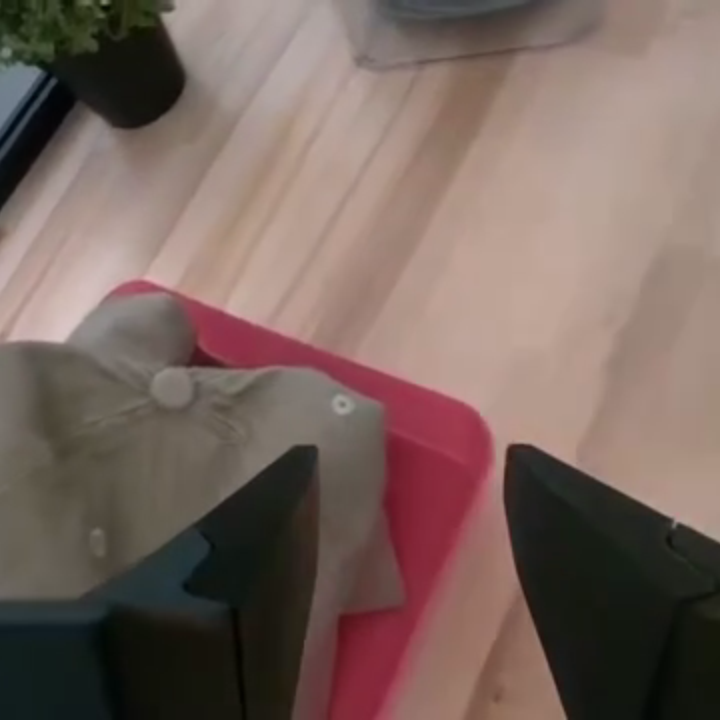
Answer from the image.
Counting only the direction the gripper points, the tan hat is ahead of the jaw tips by 0.09 meters.
